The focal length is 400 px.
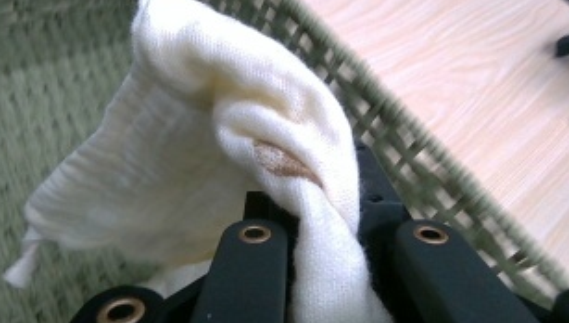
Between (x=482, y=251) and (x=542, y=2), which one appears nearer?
(x=482, y=251)

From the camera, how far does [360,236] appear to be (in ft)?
0.278

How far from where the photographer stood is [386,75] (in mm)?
353

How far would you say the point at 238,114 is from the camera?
0.089 metres

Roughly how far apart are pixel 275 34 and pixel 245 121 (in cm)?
12.1

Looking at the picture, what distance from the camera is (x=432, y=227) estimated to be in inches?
3.00

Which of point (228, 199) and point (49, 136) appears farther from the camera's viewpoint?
point (49, 136)

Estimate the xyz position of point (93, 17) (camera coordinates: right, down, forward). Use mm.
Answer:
(-143, -108, 293)

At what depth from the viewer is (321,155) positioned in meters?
0.085

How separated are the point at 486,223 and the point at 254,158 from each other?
108 mm

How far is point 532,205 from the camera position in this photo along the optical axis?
0.321 m

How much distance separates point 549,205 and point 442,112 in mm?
112

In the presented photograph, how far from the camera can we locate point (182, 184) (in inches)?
5.09

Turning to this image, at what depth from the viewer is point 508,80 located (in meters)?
0.395

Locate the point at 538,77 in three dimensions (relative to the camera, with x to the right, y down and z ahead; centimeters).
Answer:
(26.3, -8.8, 41.3)

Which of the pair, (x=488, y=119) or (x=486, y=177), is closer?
(x=486, y=177)

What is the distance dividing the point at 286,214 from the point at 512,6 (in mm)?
515

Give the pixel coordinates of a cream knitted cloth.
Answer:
(204, 136)
